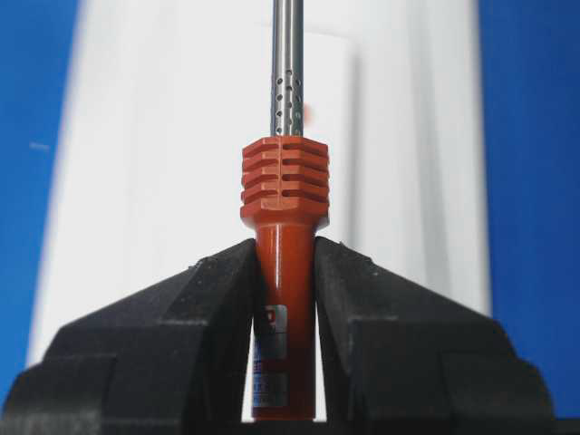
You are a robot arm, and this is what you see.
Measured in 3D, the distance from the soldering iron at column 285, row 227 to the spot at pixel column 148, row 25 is 22 cm.
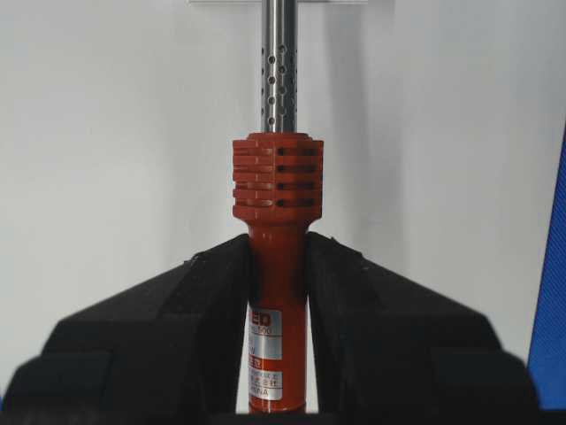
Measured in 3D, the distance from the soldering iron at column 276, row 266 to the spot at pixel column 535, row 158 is 13 cm.
